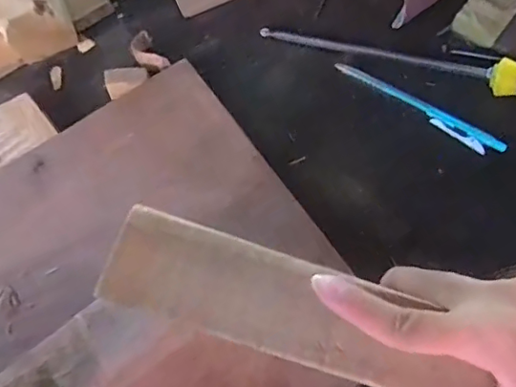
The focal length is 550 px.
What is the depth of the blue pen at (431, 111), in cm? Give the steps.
Edges: (336, 63), (498, 151)
Real size across the view ~ 13.6 cm
Size in the image = sqrt((498 - 336)**2 + (151 - 63)**2) = 184 px
Depth = focal length * real size / size in the image = 550 * 13.6 / 184 = 40.7 cm
